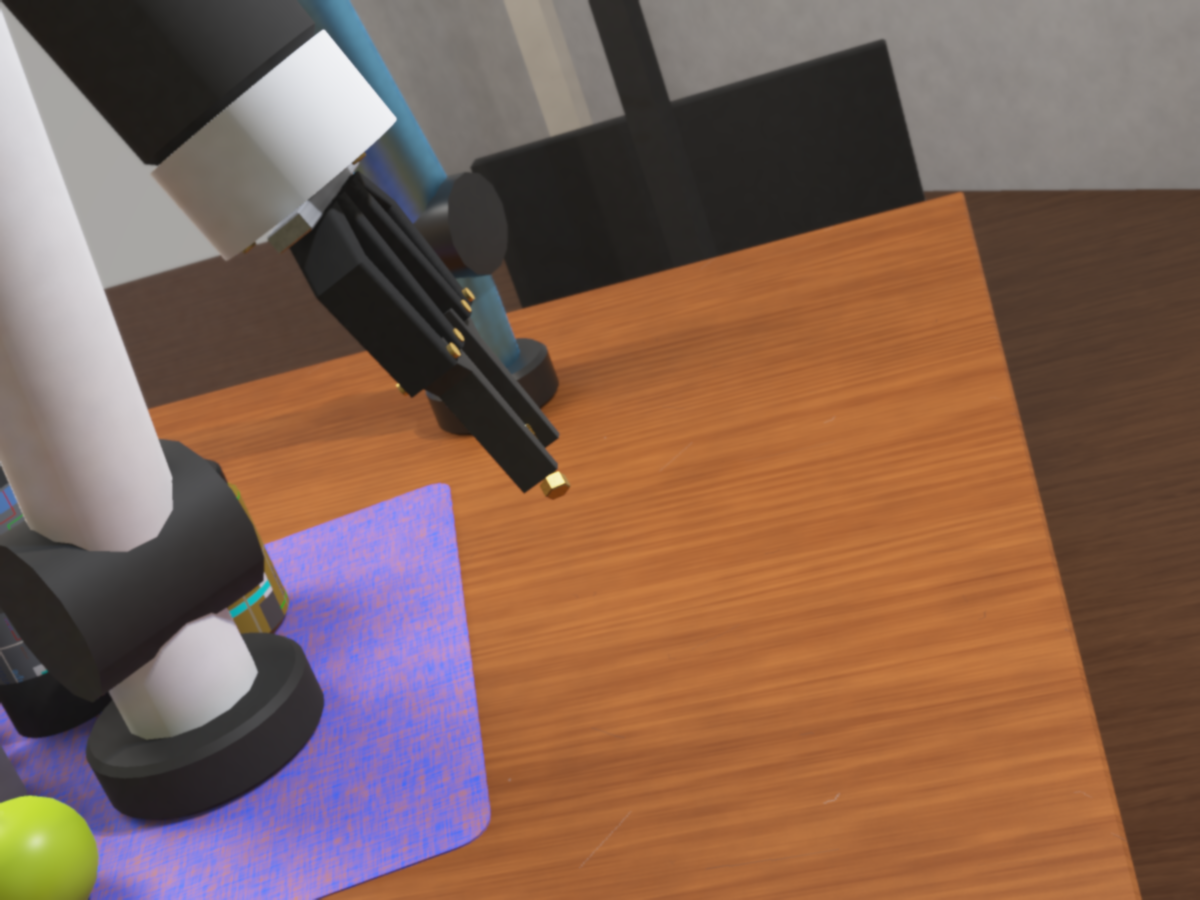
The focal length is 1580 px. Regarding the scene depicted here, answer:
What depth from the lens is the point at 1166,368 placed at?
2.560 metres

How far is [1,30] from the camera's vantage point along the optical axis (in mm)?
661

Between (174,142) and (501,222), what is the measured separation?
69.9 cm

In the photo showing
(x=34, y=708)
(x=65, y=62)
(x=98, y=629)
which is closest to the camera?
(x=65, y=62)

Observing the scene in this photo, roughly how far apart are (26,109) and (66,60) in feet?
0.845

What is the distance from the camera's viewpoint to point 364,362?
4.549ft

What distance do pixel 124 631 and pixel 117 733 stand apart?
0.317 feet

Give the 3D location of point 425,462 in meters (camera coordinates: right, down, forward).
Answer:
(-0.125, 0.009, 1.134)

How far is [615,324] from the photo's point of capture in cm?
126.5

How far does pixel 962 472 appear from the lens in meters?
0.869

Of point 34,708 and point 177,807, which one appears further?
point 34,708

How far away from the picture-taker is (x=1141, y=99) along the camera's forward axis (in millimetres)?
3189

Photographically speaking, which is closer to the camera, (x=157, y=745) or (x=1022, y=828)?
(x=1022, y=828)

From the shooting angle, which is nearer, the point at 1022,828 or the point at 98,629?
the point at 1022,828

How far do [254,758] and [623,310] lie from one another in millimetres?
588

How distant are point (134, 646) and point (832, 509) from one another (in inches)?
14.89

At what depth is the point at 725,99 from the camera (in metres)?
2.289

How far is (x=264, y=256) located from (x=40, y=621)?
467.5cm

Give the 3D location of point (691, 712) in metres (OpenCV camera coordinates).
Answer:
(0.043, 0.124, 0.748)

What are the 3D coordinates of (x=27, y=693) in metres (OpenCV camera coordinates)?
(-0.335, 0.143, 0.925)

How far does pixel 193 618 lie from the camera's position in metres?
0.802

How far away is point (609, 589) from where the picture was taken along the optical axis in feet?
2.887

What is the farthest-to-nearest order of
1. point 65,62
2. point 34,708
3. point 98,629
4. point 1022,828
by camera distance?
point 34,708
point 98,629
point 1022,828
point 65,62
